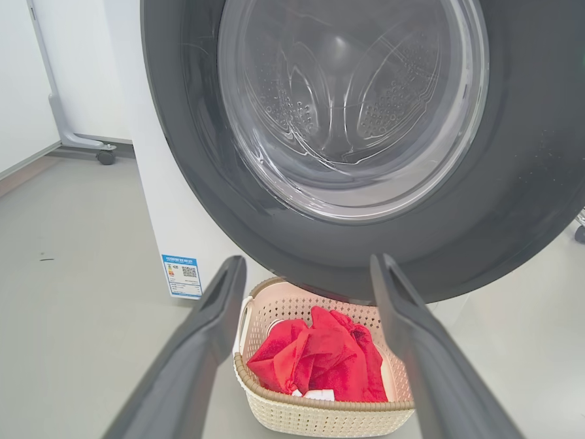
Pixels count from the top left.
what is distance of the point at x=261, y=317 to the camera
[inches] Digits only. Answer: 21.0
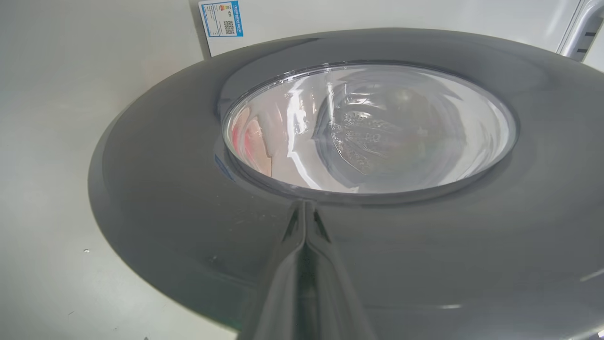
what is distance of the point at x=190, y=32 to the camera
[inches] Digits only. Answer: 20.0
